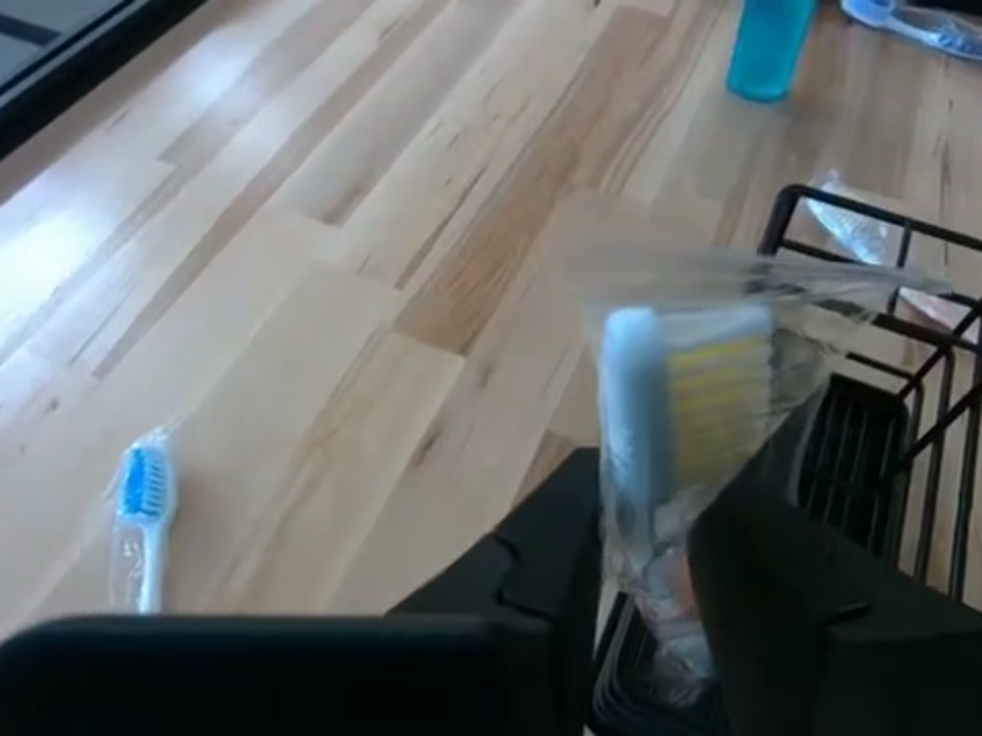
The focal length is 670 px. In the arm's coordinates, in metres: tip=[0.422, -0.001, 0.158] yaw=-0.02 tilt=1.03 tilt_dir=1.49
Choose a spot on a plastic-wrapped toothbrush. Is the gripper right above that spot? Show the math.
Plastic-wrapped toothbrush: at (663, 399)
Spot straight below the gripper: (642, 489)
Offset right in the image ≈ -0.003 m
Offset up in the image ≈ -0.006 m (measured parallel to the ground, though from here the point appears above the landing spot)
Image right, in the arm's axes = (cos(yaw), sin(yaw)) = (cos(-0.02), sin(-0.02)) = (1.000, -0.020)
Image up, in the arm's axes = (-sin(yaw), cos(yaw)) = (0.020, 1.000)
Move = offset right * image right + offset up * image up = -0.003 * (1.000, -0.020) + (-0.006) * (0.020, 1.000) = (-0.003, -0.006) m
New position = tip + move = (0.422, -0.001) + (-0.003, -0.006) = (0.419, -0.007) m
Distance to move = sqrt((-0.003)^2 + (-0.006)^2) = 0.007 m
Lined up (within 0.02 m)? 0.007 < 0.02, so yes
